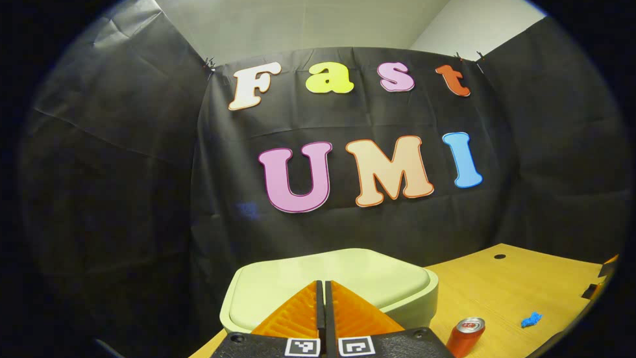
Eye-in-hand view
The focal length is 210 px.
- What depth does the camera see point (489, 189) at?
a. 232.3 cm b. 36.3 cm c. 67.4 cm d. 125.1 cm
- c. 67.4 cm
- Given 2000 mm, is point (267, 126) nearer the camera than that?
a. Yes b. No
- a. Yes
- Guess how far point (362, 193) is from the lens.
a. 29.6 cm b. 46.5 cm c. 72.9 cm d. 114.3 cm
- c. 72.9 cm
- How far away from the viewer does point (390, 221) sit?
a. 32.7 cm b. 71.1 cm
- b. 71.1 cm
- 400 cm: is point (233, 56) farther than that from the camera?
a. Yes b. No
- b. No
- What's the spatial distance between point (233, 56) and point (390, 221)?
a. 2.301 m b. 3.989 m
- a. 2.301 m
